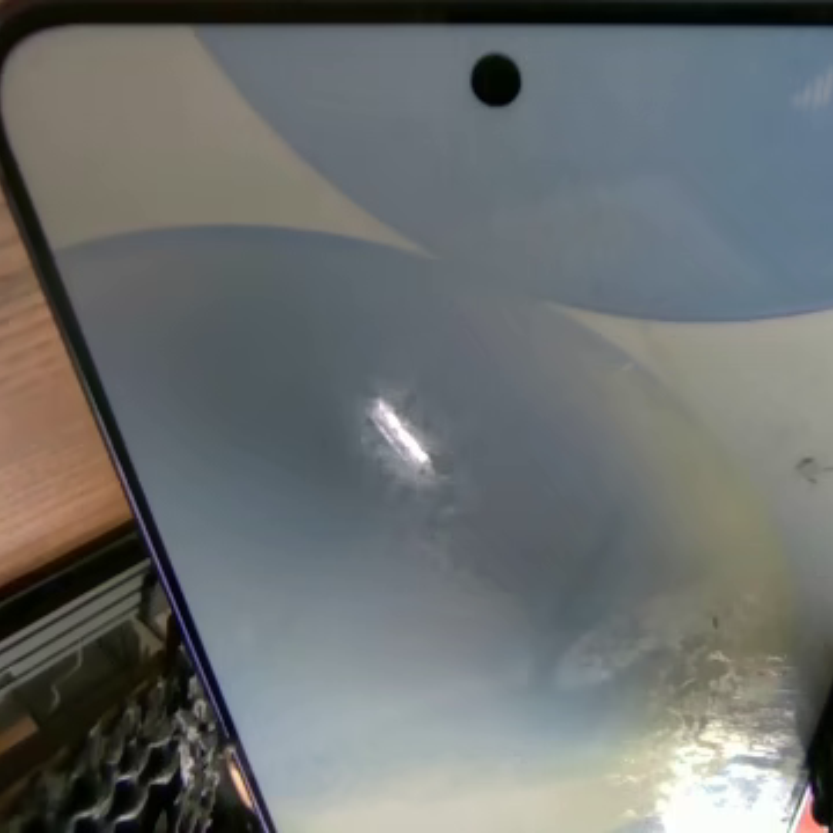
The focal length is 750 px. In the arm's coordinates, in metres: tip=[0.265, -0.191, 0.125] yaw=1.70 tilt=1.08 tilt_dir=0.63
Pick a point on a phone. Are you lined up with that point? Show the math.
Phone: pixel (524, 276)
Spot straight below the gripper: (522, 683)
Gap right in the image ~ 0.024 m
Gap up in the image ~ 0.044 m
Image right, in the arm's axes = (cos(yaw), sin(yaw)) = (cos(1.70), sin(1.70)) = (-0.129, 0.992)
Image up, in the arm's axes = (-sin(yaw), cos(yaw)) = (-0.992, -0.129)
Move = gap right * image right + gap up * image up = 0.024 * (-0.129, 0.992) + 0.044 * (-0.992, -0.129) = (-0.047, 0.018) m
New position = tip + move = (0.265, -0.191) + (-0.047, 0.018) = (0.218, -0.173) m
Length of the move = sqrt((-0.047)**2 + 0.018**2) = 0.050 m
Lined up (within 0.02 m)? 0.050 >= 0.02, so no
